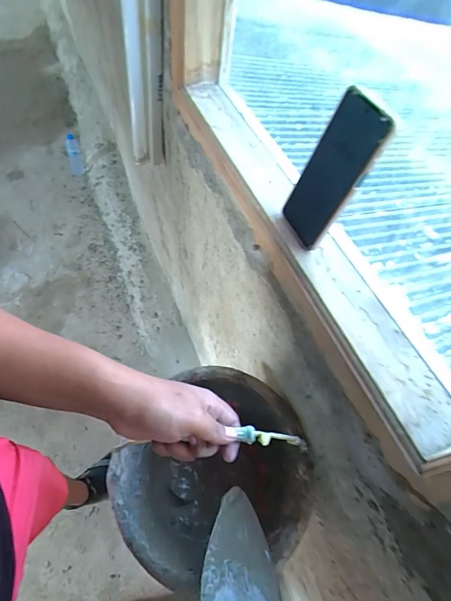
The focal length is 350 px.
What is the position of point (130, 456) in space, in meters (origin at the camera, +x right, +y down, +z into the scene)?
(-0.139, 0.229, 0.522)

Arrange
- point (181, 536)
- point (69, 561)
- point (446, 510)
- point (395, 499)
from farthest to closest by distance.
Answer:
point (69, 561), point (181, 536), point (395, 499), point (446, 510)

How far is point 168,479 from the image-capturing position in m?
0.641

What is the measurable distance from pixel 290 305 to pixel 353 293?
84 millimetres

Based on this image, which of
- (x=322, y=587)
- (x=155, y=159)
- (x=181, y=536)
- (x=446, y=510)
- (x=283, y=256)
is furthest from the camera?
(x=155, y=159)

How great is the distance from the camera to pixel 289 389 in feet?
1.853

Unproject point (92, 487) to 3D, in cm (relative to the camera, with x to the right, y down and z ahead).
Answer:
(-41.8, 58.6, 111.1)

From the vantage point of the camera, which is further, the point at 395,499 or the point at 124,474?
the point at 124,474

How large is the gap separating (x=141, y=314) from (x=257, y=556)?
3.977 feet

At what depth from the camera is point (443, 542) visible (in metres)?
0.312

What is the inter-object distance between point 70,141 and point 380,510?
2079 millimetres

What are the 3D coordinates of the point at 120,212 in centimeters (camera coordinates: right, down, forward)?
(-54.0, -45.3, 182.4)

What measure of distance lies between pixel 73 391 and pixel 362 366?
280mm

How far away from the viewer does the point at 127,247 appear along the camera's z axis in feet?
5.657

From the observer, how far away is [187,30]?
55.9cm

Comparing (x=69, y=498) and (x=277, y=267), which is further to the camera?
(x=69, y=498)

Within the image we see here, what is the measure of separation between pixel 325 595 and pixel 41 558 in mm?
873

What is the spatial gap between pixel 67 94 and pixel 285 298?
262.2cm

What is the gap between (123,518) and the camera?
1.525 feet

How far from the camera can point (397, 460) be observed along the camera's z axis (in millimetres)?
339

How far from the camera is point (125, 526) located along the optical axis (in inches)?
18.09

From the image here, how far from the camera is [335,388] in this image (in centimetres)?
41.6

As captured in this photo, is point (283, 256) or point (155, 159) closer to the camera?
point (283, 256)
